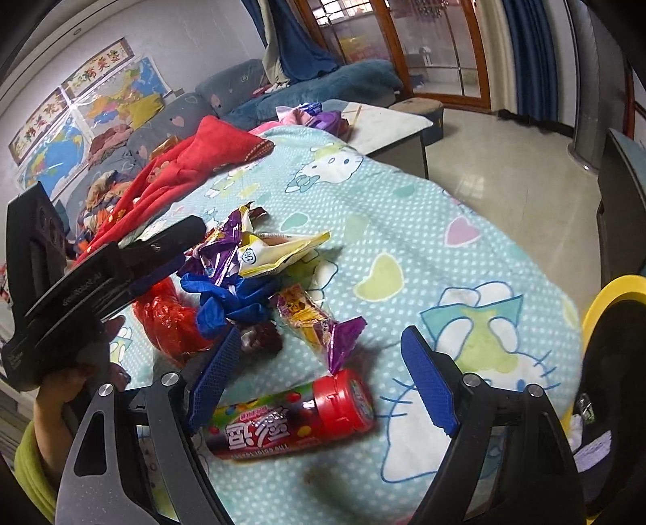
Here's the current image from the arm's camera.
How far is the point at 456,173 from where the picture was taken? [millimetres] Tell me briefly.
The camera is 1039 mm from the point at 456,173.
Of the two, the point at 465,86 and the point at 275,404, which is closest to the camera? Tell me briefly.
The point at 275,404 is closer.
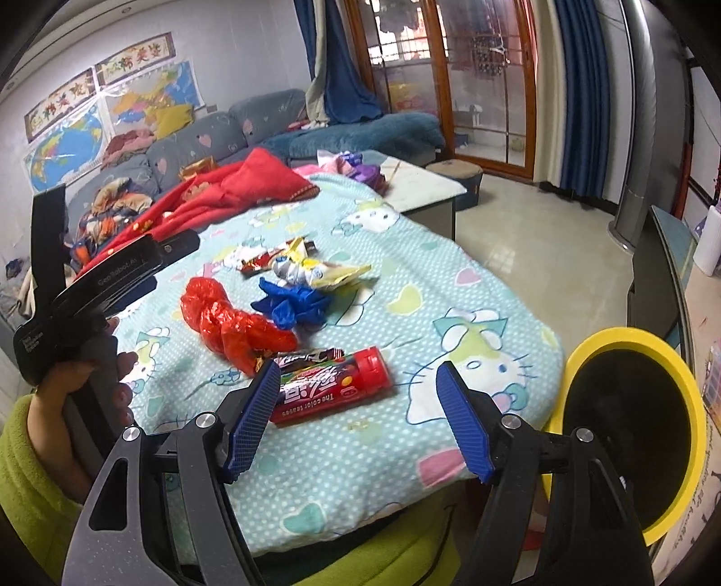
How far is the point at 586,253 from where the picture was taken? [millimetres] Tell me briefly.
The camera is 1060 mm from the point at 586,253.
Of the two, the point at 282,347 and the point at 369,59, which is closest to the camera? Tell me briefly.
The point at 282,347 is closer.
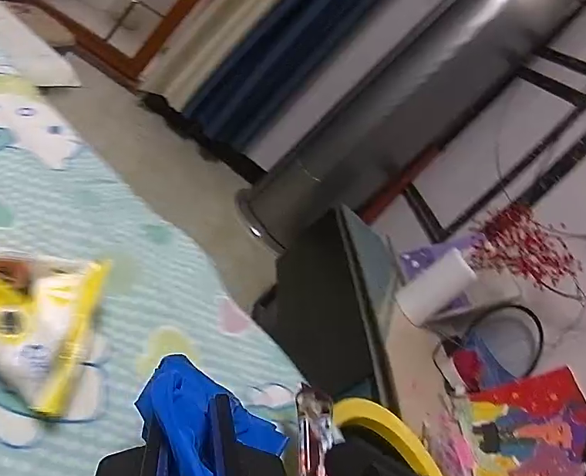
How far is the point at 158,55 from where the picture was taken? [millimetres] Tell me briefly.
The camera is 2088 mm from the point at 158,55.
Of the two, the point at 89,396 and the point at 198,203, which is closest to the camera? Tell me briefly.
The point at 89,396 is closer.
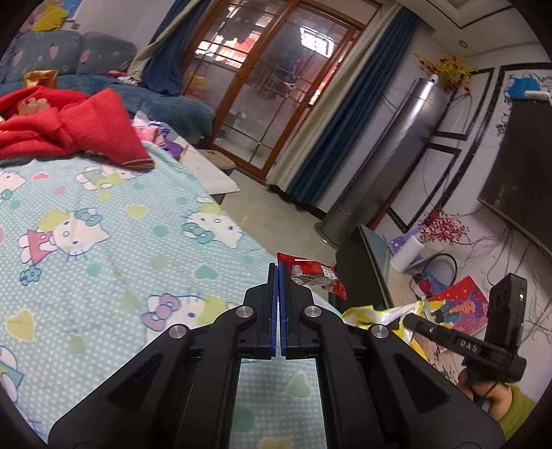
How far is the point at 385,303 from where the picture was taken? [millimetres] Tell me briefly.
The camera is 700 mm from the point at 385,303.
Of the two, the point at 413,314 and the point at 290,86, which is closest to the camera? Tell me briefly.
The point at 413,314 is closer.
